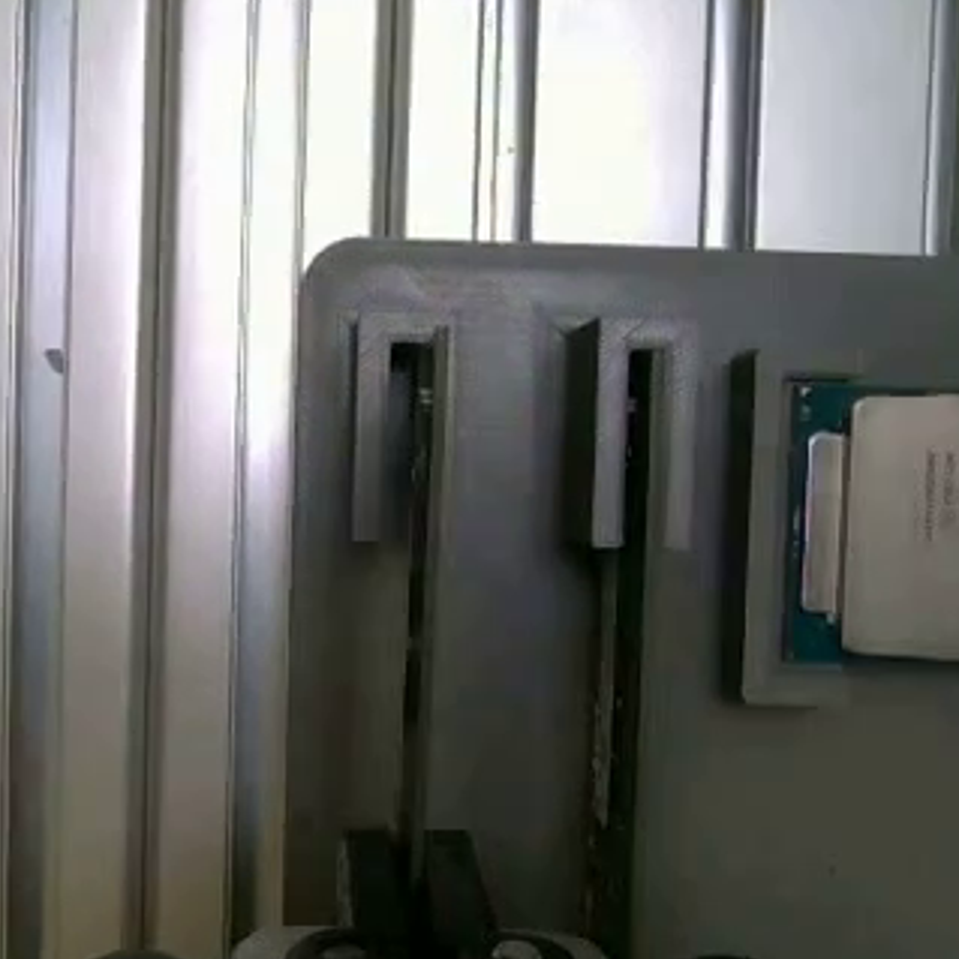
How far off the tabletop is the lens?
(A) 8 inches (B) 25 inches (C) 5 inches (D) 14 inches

(A) 8 inches

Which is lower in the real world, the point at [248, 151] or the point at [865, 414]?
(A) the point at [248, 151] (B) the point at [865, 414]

(A) the point at [248, 151]

